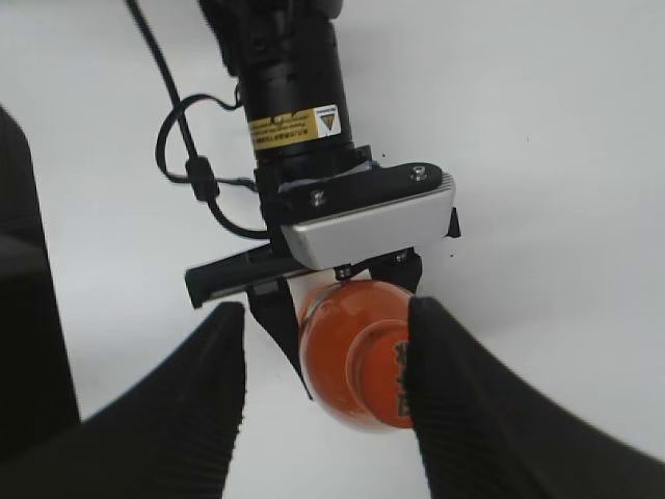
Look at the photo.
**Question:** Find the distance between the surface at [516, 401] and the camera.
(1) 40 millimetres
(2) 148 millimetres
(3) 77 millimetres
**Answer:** 3

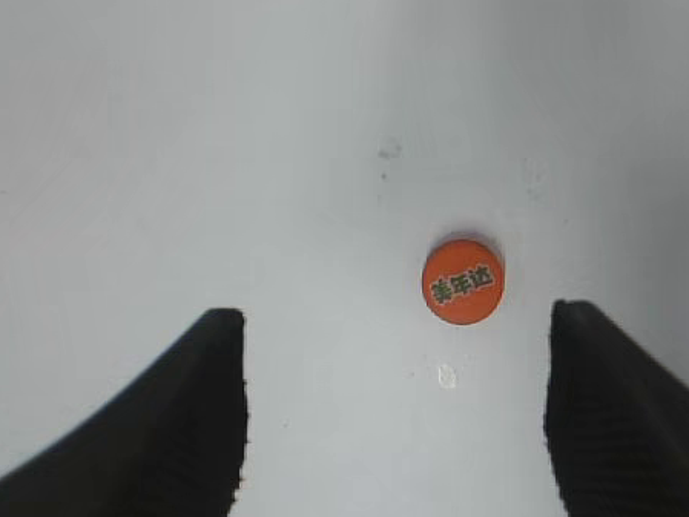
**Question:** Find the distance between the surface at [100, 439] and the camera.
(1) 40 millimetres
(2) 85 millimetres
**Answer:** 2

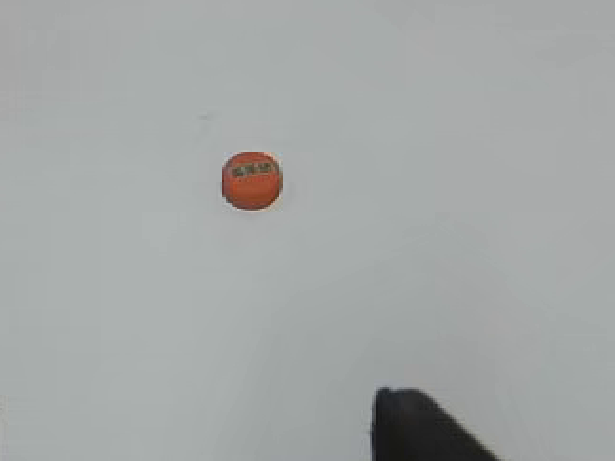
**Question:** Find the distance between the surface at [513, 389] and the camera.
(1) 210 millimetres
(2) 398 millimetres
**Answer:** 2

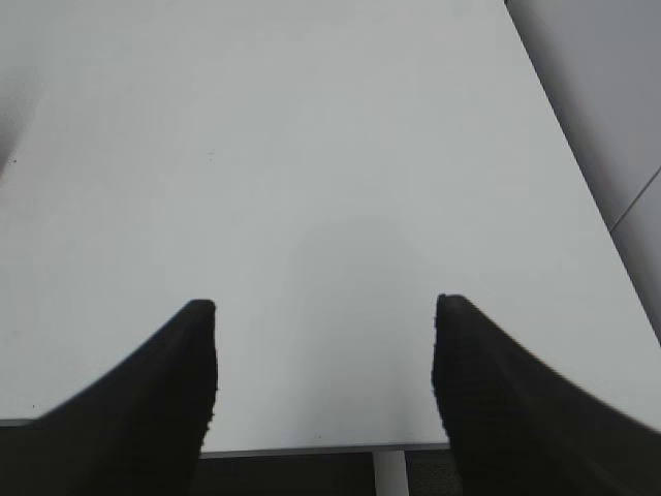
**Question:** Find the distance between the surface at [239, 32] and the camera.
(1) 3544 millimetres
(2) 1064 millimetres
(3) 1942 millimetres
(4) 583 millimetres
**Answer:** 4

